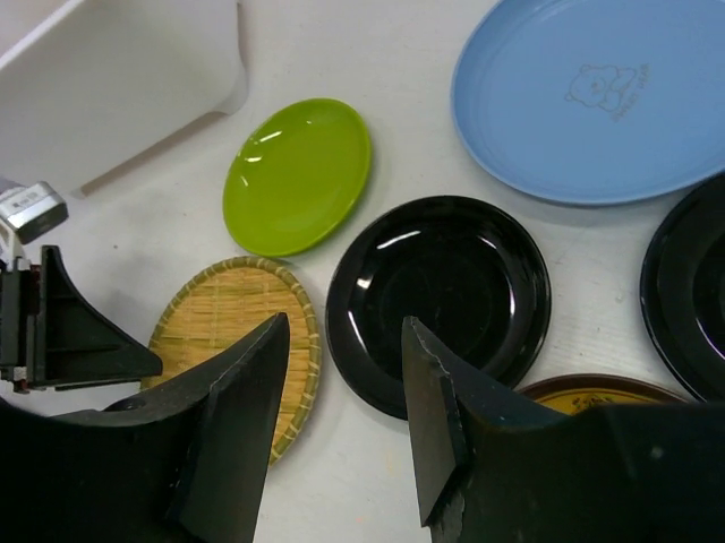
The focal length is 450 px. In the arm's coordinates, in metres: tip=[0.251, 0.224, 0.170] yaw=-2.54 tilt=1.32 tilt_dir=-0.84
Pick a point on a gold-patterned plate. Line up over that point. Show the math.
Gold-patterned plate: pixel (570, 395)
Going straight down, the gripper lands at: (465, 390)
Offset right in the image ≈ 0.059 m
Offset up in the image ≈ -0.008 m
Image right, in the arm's axes = (cos(yaw), sin(yaw)) = (cos(-2.54), sin(-2.54)) = (-0.824, -0.566)
Image up, in the arm's axes = (-sin(yaw), cos(yaw)) = (0.566, -0.824)
Move = offset right · image right + offset up · image up = 0.059 · (-0.824, -0.566) + (-0.008) · (0.566, -0.824) = (-0.053, -0.027) m
Goal = tip + move = (0.251, 0.224) + (-0.053, -0.027) = (0.198, 0.197) m
Distance to move = √((-0.053)² + (-0.027)²) = 0.059 m
Already lined up (within 0.02 m)? 0.059 ≥ 0.02, so no
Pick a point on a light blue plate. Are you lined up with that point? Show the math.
Light blue plate: pixel (590, 101)
Going straight down, the gripper lands at: (465, 390)
Offset right in the image ≈ 0.103 m
Offset up in the image ≈ 0.183 m
Image right, in the arm's axes = (cos(yaw), sin(yaw)) = (cos(-2.54), sin(-2.54)) = (-0.824, -0.566)
Image up, in the arm's axes = (-sin(yaw), cos(yaw)) = (0.566, -0.824)
Move = offset right · image right + offset up · image up = 0.103 · (-0.824, -0.566) + 0.183 · (0.566, -0.824) = (0.019, -0.209) m
Goal = tip + move = (0.251, 0.224) + (0.019, -0.209) = (0.270, 0.015) m
Distance to move = √(0.019² + (-0.209)²) = 0.210 m
Lined up (within 0.02 m)? 0.210 ≥ 0.02, so no
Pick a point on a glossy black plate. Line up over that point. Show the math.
Glossy black plate: pixel (683, 270)
Going straight down, the gripper lands at: (465, 390)
Offset right in the image ≈ 0.124 m
Offset up in the image ≈ 0.051 m
Image right, in the arm's axes = (cos(yaw), sin(yaw)) = (cos(-2.54), sin(-2.54)) = (-0.824, -0.566)
Image up, in the arm's axes = (-sin(yaw), cos(yaw)) = (0.566, -0.824)
Move = offset right · image right + offset up · image up = 0.124 · (-0.824, -0.566) + 0.051 · (0.566, -0.824) = (-0.073, -0.112) m
Goal = tip + move = (0.251, 0.224) + (-0.073, -0.112) = (0.178, 0.112) m
Distance to move = √((-0.073)² + (-0.112)²) = 0.134 m
Already lined up (within 0.02 m)? 0.134 ≥ 0.02, so no
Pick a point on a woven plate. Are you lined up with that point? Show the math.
Woven plate: pixel (238, 293)
Going straight down, the gripper lands at: (465, 390)
Offset right in the image ≈ -0.177 m
Offset up in the image ≈ 0.088 m
Image right, in the arm's axes = (cos(yaw), sin(yaw)) = (cos(-2.54), sin(-2.54)) = (-0.824, -0.566)
Image up, in the arm's axes = (-sin(yaw), cos(yaw)) = (0.566, -0.824)
Move = offset right · image right + offset up · image up = -0.177 · (-0.824, -0.566) + 0.088 · (0.566, -0.824) = (0.196, 0.028) m
Goal = tip + move = (0.251, 0.224) + (0.196, 0.028) = (0.447, 0.252) m
Distance to move = √(0.196² + 0.028²) = 0.198 m
Lined up (within 0.02 m)? 0.198 ≥ 0.02, so no
